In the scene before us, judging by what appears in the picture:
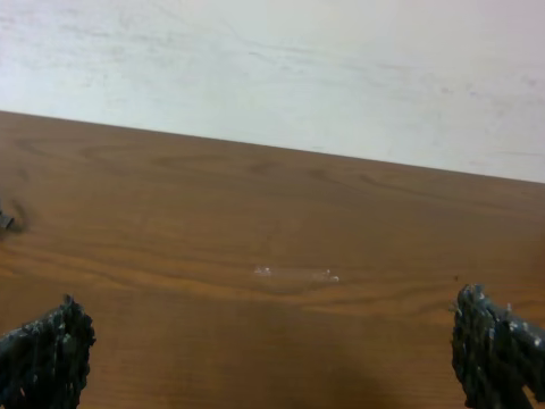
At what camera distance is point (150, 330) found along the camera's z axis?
282mm

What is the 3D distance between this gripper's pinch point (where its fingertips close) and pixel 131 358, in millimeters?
206

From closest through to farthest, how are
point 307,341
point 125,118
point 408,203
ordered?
point 307,341 < point 408,203 < point 125,118

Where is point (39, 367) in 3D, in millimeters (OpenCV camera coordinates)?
(-46, 32, 71)

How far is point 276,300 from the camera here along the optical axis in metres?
0.33

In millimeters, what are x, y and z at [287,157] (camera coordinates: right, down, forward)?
(24, -74, 585)

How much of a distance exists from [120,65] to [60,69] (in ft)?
0.31

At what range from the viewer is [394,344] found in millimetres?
303

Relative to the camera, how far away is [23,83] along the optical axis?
0.56 metres

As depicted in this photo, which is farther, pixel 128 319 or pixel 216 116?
pixel 216 116

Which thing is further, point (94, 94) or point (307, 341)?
point (94, 94)

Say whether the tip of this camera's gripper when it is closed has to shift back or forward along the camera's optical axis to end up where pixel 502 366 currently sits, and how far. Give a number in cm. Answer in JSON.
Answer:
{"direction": "back", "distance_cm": 1.8}

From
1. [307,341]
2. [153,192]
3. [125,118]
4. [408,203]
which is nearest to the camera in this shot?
[307,341]

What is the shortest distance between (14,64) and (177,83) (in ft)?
0.81

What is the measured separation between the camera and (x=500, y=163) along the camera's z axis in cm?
63.7

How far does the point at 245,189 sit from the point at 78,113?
319 mm

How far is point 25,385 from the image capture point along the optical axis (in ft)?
0.22

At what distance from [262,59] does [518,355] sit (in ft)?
1.76

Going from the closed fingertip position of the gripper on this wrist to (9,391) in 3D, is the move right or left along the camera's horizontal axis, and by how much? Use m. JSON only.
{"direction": "left", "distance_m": 0.044}

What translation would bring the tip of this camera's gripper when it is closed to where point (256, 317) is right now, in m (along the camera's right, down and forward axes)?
(-0.011, 0.060, 0.212)

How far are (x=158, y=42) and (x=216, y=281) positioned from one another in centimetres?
37.9

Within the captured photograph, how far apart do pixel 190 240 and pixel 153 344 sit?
4.98 inches

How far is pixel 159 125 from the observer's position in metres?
0.59

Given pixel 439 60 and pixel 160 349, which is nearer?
pixel 160 349

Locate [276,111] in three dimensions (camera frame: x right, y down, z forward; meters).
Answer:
(0.006, -0.147, 0.586)

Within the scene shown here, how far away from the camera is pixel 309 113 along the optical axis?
58.7 centimetres

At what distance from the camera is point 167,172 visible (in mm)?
493
